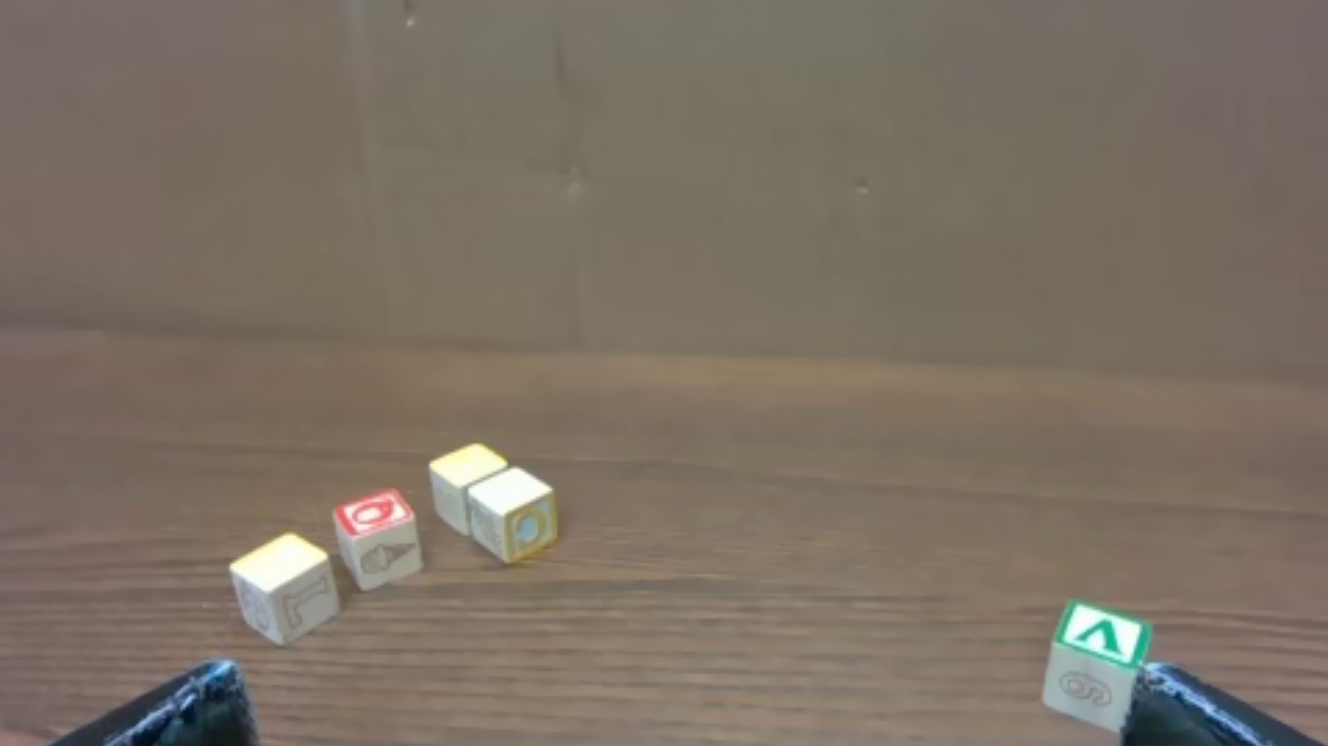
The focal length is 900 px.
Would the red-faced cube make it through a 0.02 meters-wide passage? No
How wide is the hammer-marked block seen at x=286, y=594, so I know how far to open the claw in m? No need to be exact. 0.04
